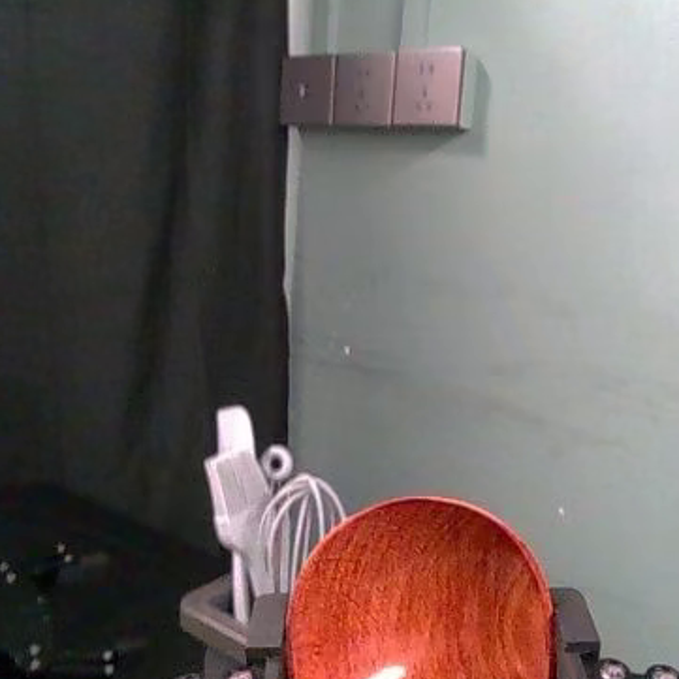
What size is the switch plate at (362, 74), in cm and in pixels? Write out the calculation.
Actual span ≈ 8.3 cm
Opposite edges: (362, 124), (365, 55)
Apparent span = √((365 - 362)² + (124 - 55)²) = 69 px
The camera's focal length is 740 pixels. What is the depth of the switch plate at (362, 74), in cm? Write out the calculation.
Distance from the camera = focal length × actual span / apparent span = 740 × 8.3 / 69 = 89.0 cm
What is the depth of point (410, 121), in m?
0.88
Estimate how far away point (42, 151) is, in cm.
82.9
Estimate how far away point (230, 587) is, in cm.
41.7
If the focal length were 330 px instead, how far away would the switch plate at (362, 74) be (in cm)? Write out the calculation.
Distance from the camera = focal length × actual span / apparent span = 330 × 8.3 / 69 = 39.7 cm
